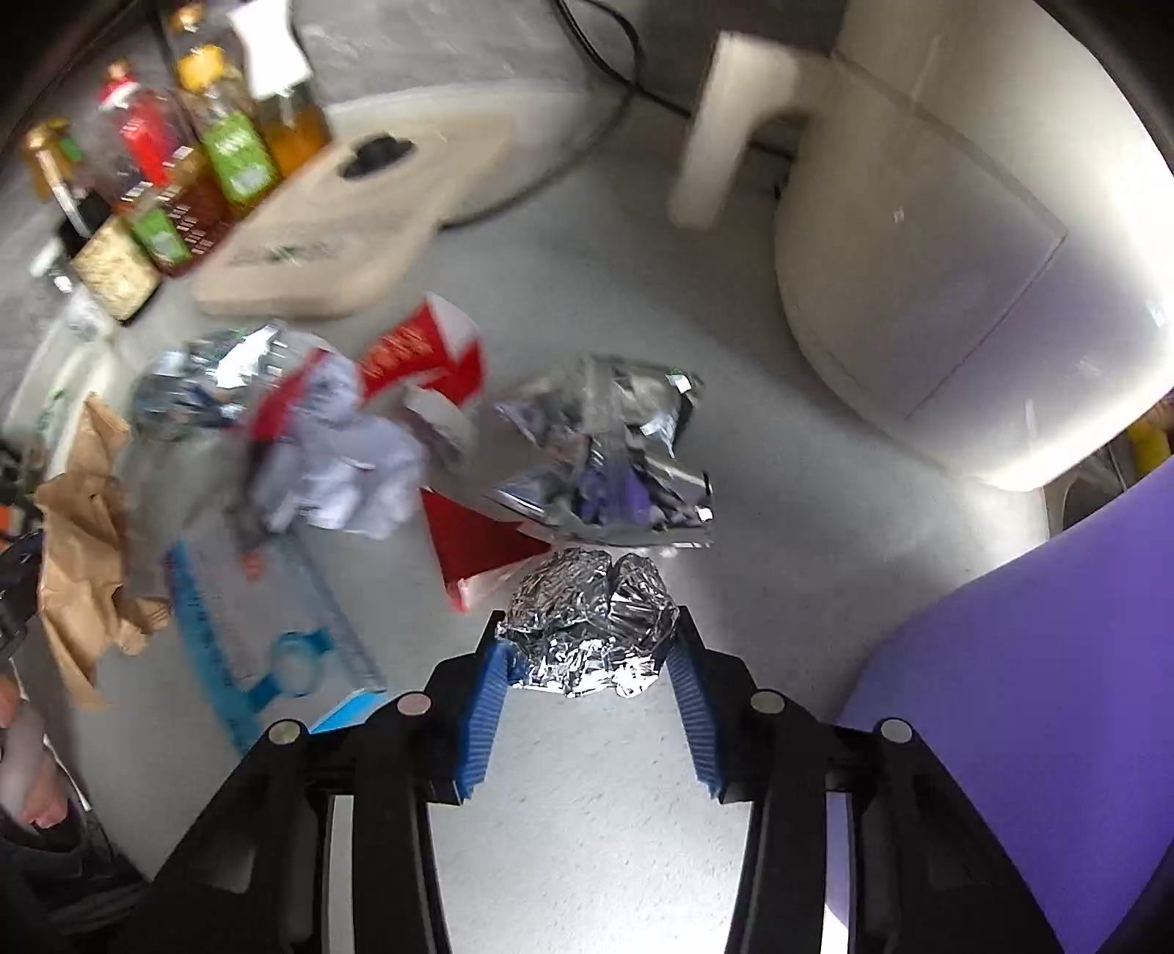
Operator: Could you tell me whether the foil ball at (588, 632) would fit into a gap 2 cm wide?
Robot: nope
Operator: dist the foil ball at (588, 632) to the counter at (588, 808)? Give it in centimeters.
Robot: Straight line: 7 cm.
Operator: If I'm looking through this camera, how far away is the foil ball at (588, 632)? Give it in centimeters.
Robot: Close to 11 cm.
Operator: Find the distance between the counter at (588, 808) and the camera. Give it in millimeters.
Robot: 125 mm or so.
